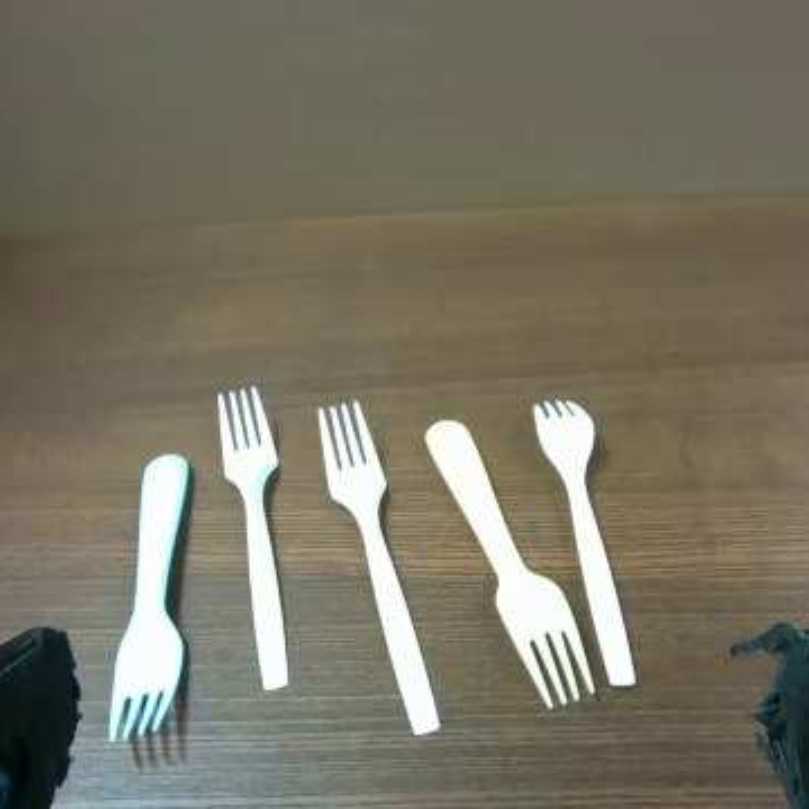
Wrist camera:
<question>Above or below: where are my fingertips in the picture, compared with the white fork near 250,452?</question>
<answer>below</answer>
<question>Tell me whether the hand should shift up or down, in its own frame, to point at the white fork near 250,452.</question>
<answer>down</answer>
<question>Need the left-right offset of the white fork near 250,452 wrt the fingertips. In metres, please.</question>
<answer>0.092 left</answer>
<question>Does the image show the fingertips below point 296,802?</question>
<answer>no</answer>
